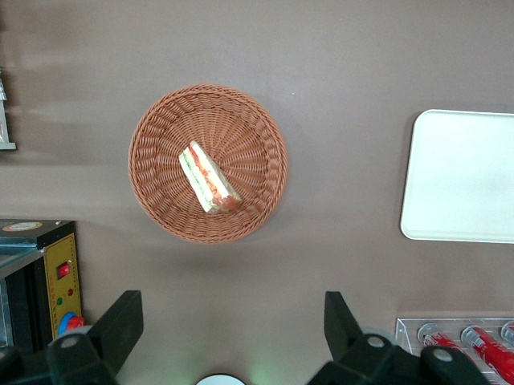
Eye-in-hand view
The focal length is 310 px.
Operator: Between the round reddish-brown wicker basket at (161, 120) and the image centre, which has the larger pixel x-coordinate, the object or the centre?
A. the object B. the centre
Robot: B
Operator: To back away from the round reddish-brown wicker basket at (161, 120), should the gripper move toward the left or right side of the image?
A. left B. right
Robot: B
